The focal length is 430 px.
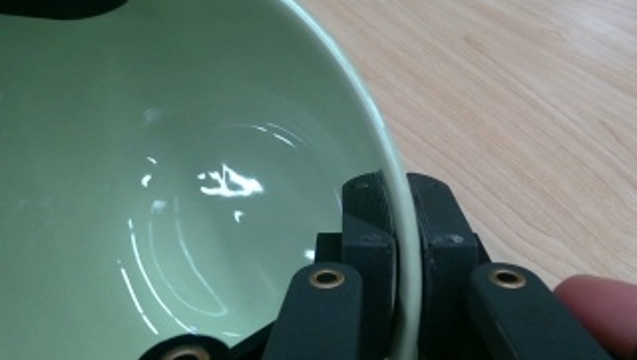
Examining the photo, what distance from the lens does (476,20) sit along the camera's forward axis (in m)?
0.333

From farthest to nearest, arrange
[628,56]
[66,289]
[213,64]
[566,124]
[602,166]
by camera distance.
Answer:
[628,56]
[566,124]
[602,166]
[66,289]
[213,64]

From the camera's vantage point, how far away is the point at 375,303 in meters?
0.073

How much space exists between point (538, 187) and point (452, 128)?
0.063 metres

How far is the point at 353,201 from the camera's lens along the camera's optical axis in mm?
85

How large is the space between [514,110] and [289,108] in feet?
0.664

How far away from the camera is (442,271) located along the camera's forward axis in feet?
0.236

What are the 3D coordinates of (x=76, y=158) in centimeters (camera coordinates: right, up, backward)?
(-7.8, 0.7, -14.7)

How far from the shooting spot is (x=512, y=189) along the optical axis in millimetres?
232

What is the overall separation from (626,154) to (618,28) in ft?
0.448

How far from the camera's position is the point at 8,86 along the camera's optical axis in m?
0.124

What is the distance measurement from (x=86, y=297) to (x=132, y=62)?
0.081 metres

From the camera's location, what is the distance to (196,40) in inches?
4.50

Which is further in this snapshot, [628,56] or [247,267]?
[628,56]

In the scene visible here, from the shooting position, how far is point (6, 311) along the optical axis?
13.3cm

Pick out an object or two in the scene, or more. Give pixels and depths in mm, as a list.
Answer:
- bowl [136, 193]: 158 mm

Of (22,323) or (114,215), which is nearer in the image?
(22,323)

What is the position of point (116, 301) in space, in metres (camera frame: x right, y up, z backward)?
(-0.070, -0.042, -0.156)
